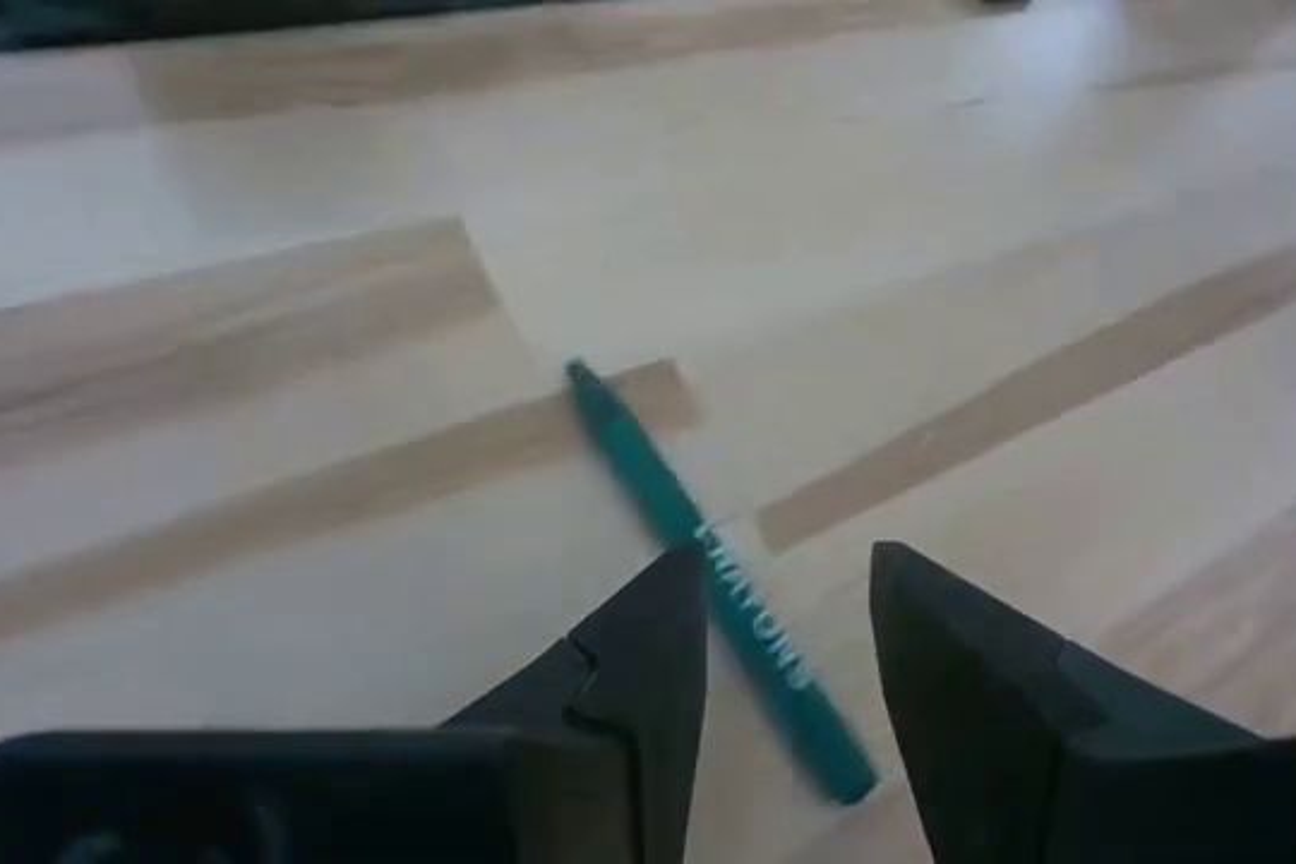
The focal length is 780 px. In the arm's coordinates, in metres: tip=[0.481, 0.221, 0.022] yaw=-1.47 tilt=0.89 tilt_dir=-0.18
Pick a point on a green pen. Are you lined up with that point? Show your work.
Green pen: at (824, 745)
Going straight down, the gripper lands at: (722, 619)
Offset right in the picture ≈ 0.018 m
Offset up in the picture ≈ -0.019 m
Picture right, in the arm's axes = (cos(yaw), sin(yaw)) = (cos(-1.47), sin(-1.47)) = (0.101, -0.995)
Picture up, in the arm's axes = (-sin(yaw), cos(yaw)) = (0.995, 0.101)
Move = offset right · picture right + offset up · picture up = 0.018 · (0.101, -0.995) + (-0.019) · (0.995, 0.101) = (-0.017, -0.020) m
Target = tip + move = (0.481, 0.221) + (-0.017, -0.020) = (0.464, 0.201) m
Distance to move = √((-0.017)² + (-0.020)²) = 0.026 m
Lined up (within 0.02 m)? 0.026 ≥ 0.02, so no
